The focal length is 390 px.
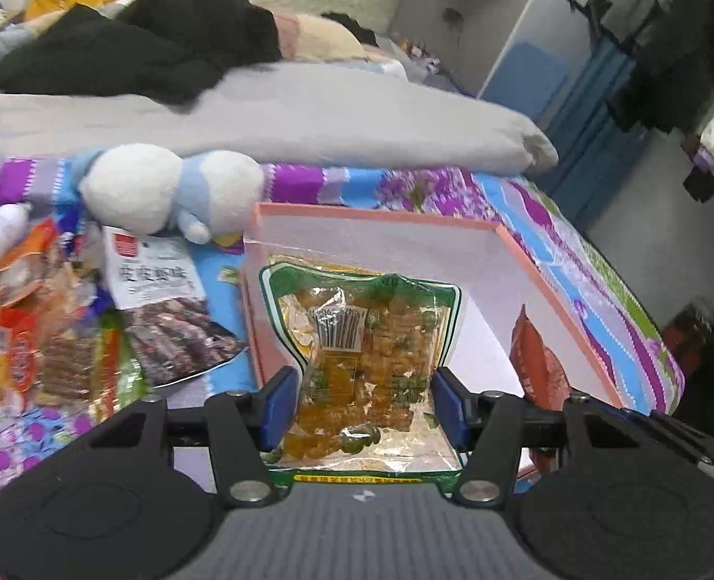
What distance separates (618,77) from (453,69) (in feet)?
3.47

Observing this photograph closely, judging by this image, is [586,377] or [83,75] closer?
[586,377]

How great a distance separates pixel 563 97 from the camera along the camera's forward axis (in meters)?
2.00

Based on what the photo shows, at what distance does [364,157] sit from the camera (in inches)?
25.56

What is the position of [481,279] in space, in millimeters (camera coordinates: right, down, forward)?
(179, -15, 542)

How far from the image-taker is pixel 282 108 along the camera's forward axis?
66.9 cm

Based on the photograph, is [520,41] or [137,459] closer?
[137,459]

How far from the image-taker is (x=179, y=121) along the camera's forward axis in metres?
0.56

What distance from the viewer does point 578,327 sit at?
40.1 cm

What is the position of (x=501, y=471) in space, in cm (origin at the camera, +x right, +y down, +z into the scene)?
(2.7, 3.4, 6.4)

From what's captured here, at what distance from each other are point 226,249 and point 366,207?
0.25 meters

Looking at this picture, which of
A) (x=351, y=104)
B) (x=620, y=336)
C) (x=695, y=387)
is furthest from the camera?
(x=695, y=387)

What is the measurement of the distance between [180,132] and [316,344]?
21.37 inches

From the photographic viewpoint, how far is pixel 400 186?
63.8 cm

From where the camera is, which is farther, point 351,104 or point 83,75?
point 351,104

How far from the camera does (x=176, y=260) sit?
1.389ft

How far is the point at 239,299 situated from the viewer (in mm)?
422

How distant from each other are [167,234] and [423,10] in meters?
2.00

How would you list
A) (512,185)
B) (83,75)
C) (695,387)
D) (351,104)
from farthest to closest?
(695,387)
(512,185)
(351,104)
(83,75)

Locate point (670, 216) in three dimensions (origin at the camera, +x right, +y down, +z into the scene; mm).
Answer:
(1798, -420, 1672)

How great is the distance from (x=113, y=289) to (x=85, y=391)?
10.6 centimetres

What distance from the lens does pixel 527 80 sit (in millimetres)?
1533

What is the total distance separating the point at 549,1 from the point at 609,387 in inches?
78.59
